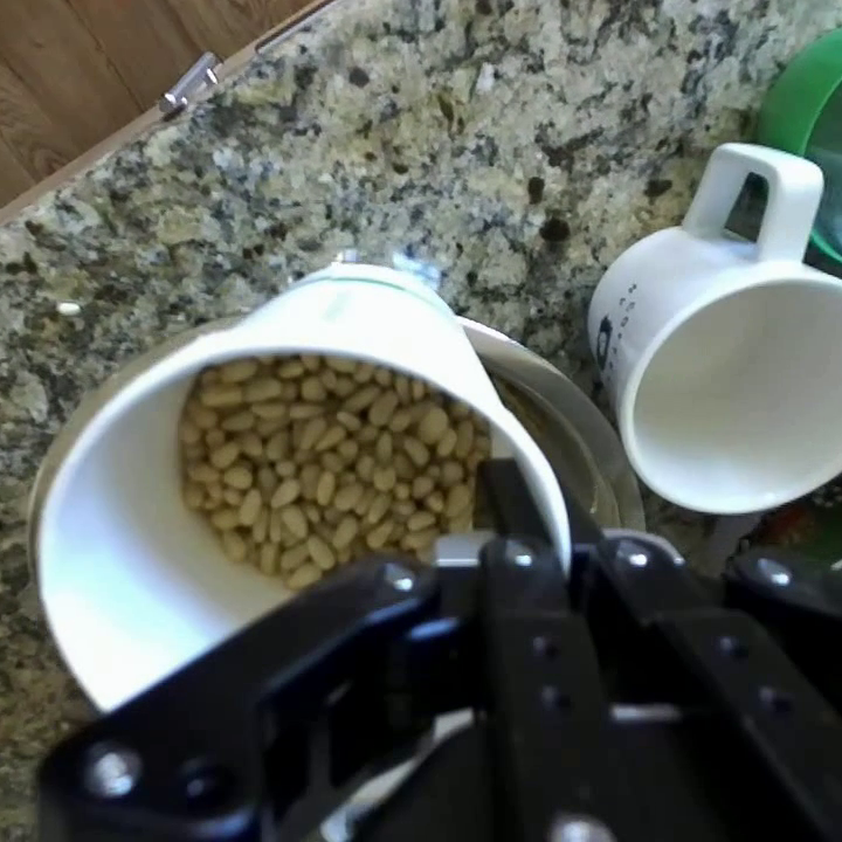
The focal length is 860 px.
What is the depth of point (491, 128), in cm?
33.8
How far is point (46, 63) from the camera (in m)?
1.127
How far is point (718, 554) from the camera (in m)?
0.431
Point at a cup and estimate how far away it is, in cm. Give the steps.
Location: (743, 346)
Endpoints: (682, 223), (805, 492)
Apparent span = sqrt((805 - 682)**2 + (492 - 223)**2) = 296 px
Actual span ~ 11.3 cm
Distance = focal length * actual span / apparent span = 860 * 11.3 / 296 = 32.8 cm
